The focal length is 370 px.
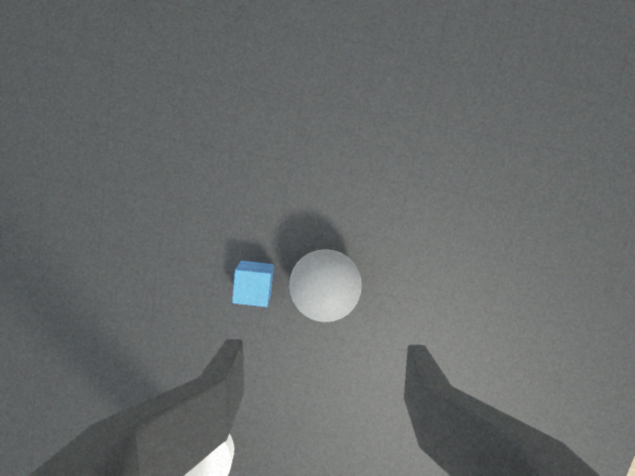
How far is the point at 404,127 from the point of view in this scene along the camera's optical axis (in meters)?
0.351

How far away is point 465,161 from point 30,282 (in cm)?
44.6

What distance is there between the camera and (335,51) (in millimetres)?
336

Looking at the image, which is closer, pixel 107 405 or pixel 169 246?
pixel 169 246

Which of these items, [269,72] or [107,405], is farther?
[107,405]

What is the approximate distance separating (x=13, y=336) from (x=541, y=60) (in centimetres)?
58.4

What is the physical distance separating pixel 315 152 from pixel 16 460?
0.472 metres

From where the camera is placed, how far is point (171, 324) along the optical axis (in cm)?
38.7

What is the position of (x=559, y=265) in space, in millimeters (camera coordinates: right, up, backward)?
(247, -28, -382)

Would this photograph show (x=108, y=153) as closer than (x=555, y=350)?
Yes

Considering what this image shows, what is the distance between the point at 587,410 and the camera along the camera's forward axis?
41.7 centimetres

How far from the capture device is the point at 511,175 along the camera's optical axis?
362mm

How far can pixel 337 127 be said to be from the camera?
0.350 m

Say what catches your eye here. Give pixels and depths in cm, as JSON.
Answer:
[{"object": "cube", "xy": [253, 284], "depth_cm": 34.5}, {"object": "ball", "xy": [325, 286], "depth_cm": 31.3}]

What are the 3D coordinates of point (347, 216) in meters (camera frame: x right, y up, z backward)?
(0.030, 0.021, -0.367)

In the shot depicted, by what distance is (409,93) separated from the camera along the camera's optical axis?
345 mm

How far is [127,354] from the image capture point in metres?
0.392

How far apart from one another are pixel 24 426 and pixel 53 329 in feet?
0.403
